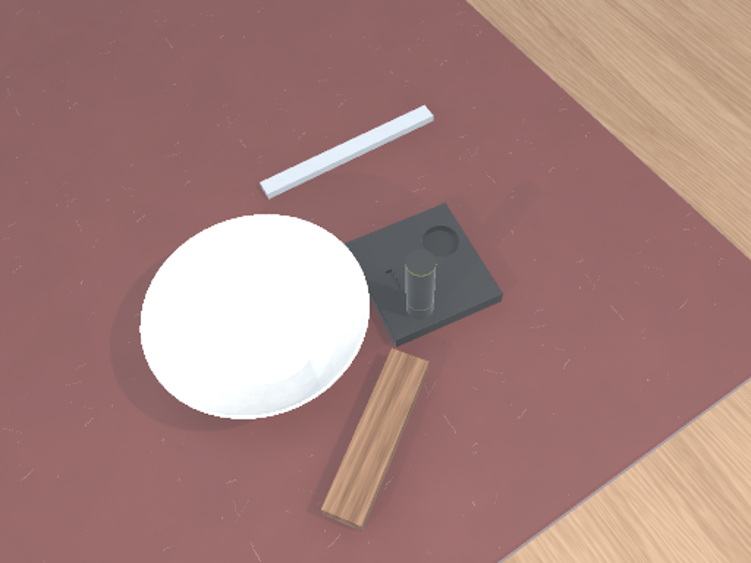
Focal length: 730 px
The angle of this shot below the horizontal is 60°.
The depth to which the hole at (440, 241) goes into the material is 0.7 centimeters.
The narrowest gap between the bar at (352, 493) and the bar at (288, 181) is 17.8 centimeters.
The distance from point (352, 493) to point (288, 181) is 26.9 centimeters.
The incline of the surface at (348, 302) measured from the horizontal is 48°.
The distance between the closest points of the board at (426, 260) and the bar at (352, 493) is 0.8 centimeters.
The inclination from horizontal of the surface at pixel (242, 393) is 41°.
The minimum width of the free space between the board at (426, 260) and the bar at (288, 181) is 7.9 centimeters.
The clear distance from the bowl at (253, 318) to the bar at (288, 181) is 6.7 centimeters.
